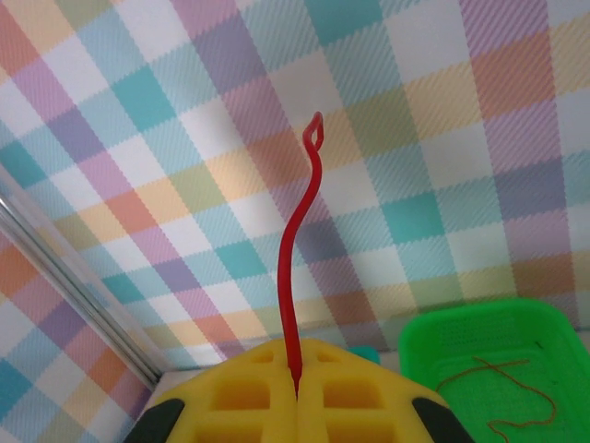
Operator: Tell me the distance between the camera and the checked wall at (x=442, y=111). Roughly is fine. Write numbers in words.
Robot: twenty inches
Operator: Checking: how far is the spot at pixel (x=288, y=67) from the checked wall at (x=442, y=111)? Roughly is fine. Write numbers in words.
Robot: nine inches
Operator: How far is the spot at pixel (x=344, y=199) from where the picture was taken? Roughly is fine. Write numbers in words.
Robot: twenty-four inches
Operator: Estimate the distance from the camera to the spot at pixel (x=288, y=67). Roughly is fine. Write numbers in words.
Robot: twenty-one inches
